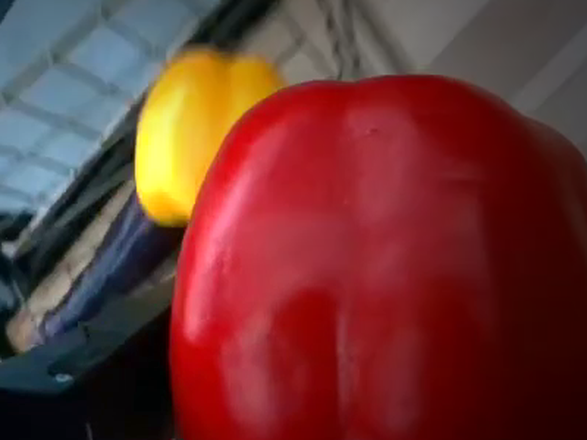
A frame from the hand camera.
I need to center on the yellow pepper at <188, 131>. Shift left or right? left
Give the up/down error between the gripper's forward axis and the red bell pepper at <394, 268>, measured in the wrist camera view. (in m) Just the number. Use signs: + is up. 0.027
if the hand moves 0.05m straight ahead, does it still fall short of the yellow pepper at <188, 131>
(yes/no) Yes.
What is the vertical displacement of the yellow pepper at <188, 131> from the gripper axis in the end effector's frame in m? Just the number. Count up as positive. 0.021
